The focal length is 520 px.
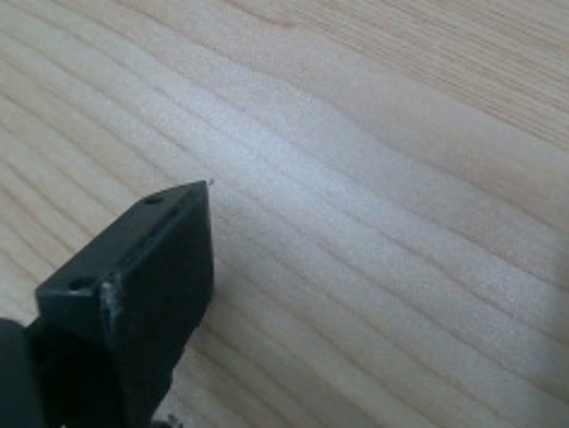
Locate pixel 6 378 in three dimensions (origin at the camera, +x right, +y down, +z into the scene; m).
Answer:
(-0.028, 0.017, 0.059)

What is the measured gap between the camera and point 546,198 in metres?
0.106

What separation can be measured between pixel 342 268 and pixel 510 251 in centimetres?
3.5

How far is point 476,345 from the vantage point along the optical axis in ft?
0.315

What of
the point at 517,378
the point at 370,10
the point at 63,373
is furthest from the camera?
the point at 370,10

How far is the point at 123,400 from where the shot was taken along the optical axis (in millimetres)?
69

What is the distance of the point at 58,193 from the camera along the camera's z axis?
0.122 meters

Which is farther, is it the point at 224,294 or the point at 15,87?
the point at 15,87

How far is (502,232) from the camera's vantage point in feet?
0.342

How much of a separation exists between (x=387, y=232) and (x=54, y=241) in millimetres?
70

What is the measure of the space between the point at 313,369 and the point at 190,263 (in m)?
0.031

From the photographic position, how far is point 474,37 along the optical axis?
0.417 ft

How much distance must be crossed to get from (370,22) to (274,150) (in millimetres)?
45

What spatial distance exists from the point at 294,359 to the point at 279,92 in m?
0.063

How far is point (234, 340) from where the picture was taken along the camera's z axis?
10.2 cm

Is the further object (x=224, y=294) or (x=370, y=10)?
(x=370, y=10)

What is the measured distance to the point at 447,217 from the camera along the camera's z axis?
10.7 cm

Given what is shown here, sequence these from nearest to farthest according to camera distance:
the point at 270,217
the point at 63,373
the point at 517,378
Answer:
the point at 63,373
the point at 517,378
the point at 270,217

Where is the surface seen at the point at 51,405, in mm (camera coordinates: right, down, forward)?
(-27, 23, 67)

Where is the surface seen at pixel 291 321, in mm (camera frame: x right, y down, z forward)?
(2, 21, 103)

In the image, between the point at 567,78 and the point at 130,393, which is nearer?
the point at 130,393

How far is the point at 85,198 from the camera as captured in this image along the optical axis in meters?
0.121

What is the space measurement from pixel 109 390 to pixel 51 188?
0.223 feet
